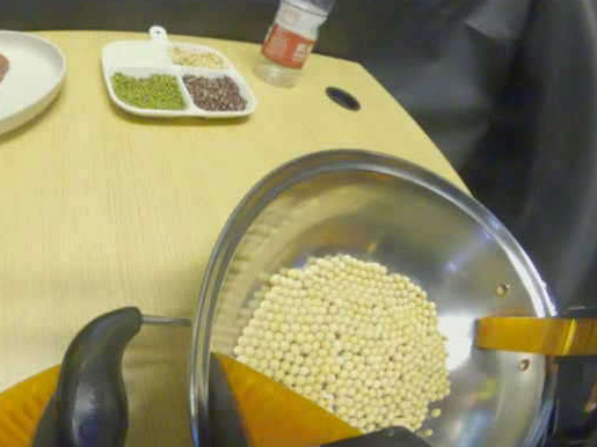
Quick one: depth of the point at (212, 20)? A rough figure will do.
=> roughly 46 cm
Am I right that the point at (150, 59) is closer to the camera than the point at (12, 90), or not? Reply YES or NO.
=> NO
From where this photo was taken, how far away is the point at (354, 268)? A rough figure will do.
=> roughly 28 cm
